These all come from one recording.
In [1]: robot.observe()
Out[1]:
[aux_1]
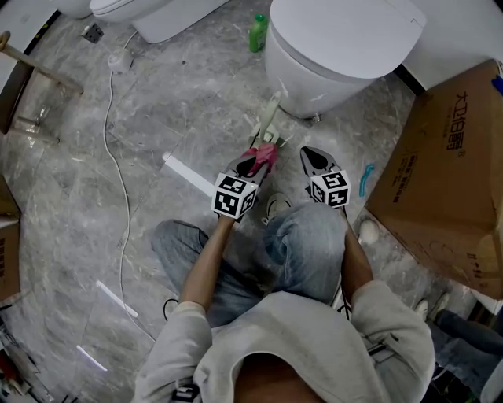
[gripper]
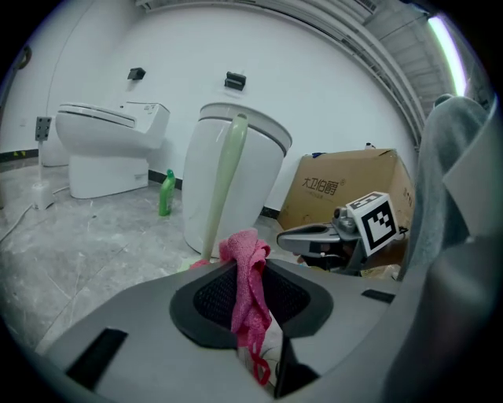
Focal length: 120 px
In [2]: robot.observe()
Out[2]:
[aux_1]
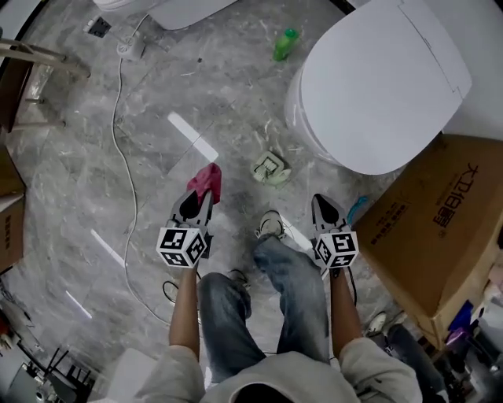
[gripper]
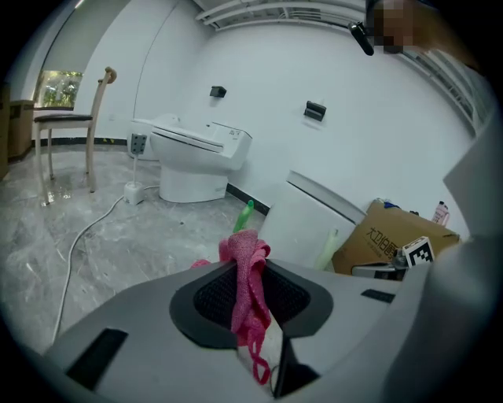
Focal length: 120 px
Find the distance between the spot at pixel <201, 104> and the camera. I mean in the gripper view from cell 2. The spot at pixel <201, 104> is at a depth of 1241 mm.
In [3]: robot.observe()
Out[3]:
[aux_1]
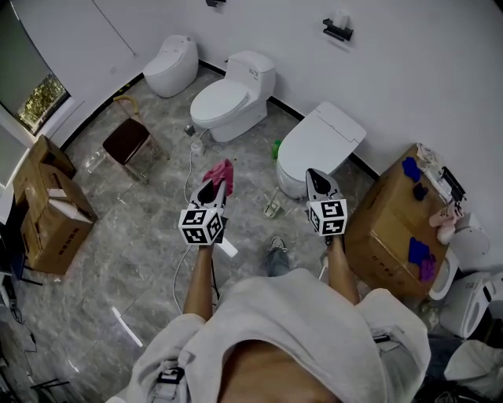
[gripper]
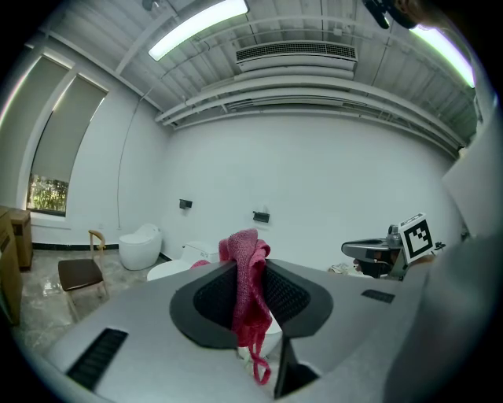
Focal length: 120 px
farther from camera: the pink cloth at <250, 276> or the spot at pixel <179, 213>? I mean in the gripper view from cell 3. Comparing the spot at pixel <179, 213> and the pink cloth at <250, 276>, the more distant object is the spot at pixel <179, 213>.
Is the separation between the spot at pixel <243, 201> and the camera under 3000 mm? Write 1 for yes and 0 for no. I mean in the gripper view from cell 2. 1
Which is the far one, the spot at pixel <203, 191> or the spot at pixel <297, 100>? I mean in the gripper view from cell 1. Of the spot at pixel <203, 191> and the spot at pixel <297, 100>, the more distant from the viewpoint is the spot at pixel <297, 100>.
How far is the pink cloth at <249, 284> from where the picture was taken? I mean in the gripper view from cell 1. The depth of the pink cloth at <249, 284> is 82 mm.
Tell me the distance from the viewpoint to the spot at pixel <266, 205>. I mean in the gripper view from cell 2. Relative to the camera, the spot at pixel <266, 205> sits at a depth of 1160 mm.
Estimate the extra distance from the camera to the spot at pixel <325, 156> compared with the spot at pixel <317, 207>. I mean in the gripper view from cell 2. With the spot at pixel <317, 207> set to zero depth, the spot at pixel <325, 156> sits at 555 mm.
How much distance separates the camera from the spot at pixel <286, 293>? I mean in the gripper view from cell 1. Seen from the camera, the spot at pixel <286, 293> lies at a depth of 66 mm.
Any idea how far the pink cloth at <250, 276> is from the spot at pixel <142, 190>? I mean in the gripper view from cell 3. The Euclidean distance from the pink cloth at <250, 276> to the spot at pixel <142, 190> measures 2508 mm.
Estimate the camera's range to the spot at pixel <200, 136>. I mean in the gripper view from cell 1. The spot at pixel <200, 136> appears at a camera distance of 270 mm.
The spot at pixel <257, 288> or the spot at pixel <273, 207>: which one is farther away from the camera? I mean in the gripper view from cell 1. Out of the spot at pixel <257, 288> and the spot at pixel <273, 207>, the one further from the camera is the spot at pixel <273, 207>.
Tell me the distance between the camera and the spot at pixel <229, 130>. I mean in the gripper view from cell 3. Relative to the camera, the spot at pixel <229, 130> sits at a depth of 1560 mm.
